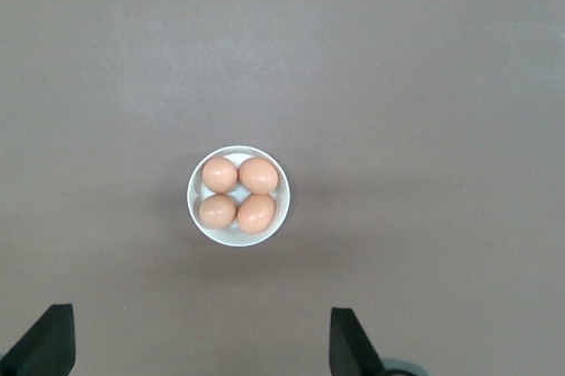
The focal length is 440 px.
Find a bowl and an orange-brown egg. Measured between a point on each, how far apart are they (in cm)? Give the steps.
Bowl: pixel (230, 235), depth ≈ 52.4 cm
Orange-brown egg: pixel (217, 209), depth ≈ 51.0 cm
Offset across the image ≈ 3.6 cm
Depth offset = 52.4 − 51.0 = 1.4 cm
Distance = √(offset across the image² + depth offset²) = √(3.6² + 1.4²) = 3.9 cm
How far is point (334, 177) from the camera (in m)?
0.555
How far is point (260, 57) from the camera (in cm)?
54.1
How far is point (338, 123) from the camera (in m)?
0.549
